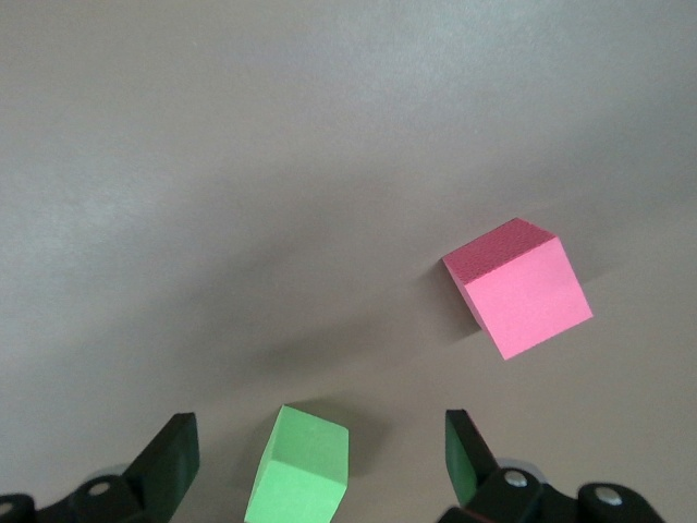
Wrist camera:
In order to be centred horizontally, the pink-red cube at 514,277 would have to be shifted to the left.
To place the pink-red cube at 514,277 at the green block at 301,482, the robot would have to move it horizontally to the left in the image.
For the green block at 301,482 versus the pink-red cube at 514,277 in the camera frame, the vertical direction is down.
